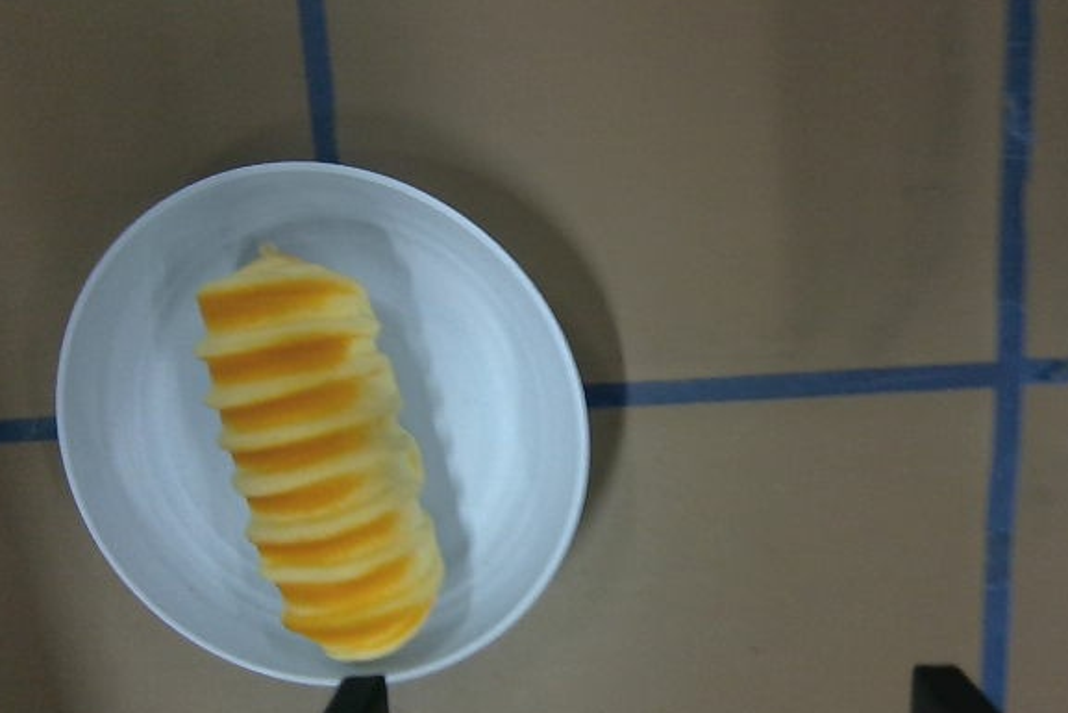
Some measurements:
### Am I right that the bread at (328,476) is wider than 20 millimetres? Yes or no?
yes

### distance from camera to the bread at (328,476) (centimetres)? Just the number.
30

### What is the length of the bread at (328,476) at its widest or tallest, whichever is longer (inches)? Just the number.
6

